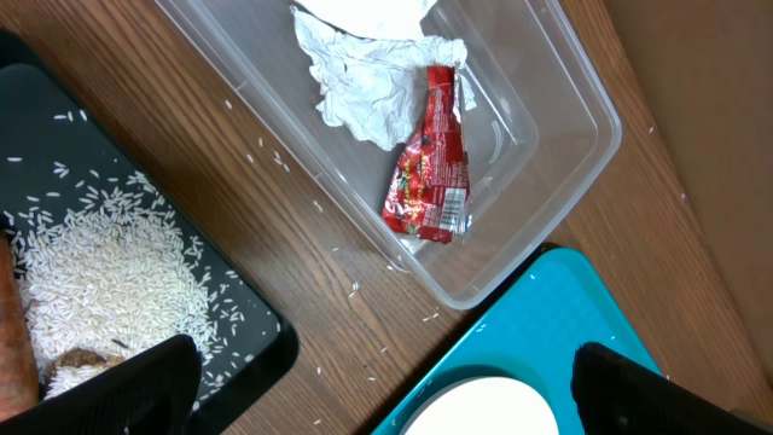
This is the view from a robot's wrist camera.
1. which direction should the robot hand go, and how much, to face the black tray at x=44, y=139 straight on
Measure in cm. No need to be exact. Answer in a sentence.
Move the gripper 22 cm left and 1 cm up.
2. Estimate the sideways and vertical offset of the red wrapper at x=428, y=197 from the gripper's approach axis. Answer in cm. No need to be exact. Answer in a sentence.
The alignment correction needed for the red wrapper at x=428, y=197 in the end effector's frame is 3 cm right and 5 cm down.
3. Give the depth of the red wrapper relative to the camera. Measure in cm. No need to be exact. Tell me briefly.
Depth: 31 cm.
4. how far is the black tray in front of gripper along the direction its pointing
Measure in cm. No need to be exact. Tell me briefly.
17 cm more.
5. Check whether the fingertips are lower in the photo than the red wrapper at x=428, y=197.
Yes.
